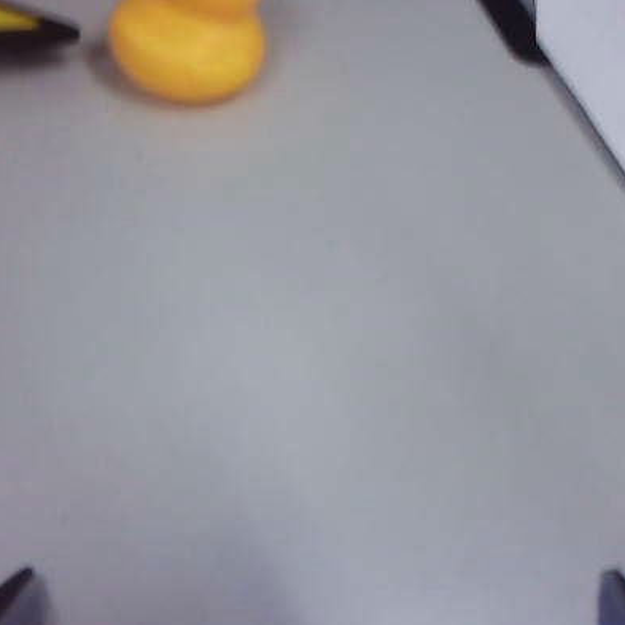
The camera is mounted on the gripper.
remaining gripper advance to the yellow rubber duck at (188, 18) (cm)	15.6
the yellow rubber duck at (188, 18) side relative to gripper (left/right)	left
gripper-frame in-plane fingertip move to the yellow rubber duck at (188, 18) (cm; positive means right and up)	(-5.0, 4.7)
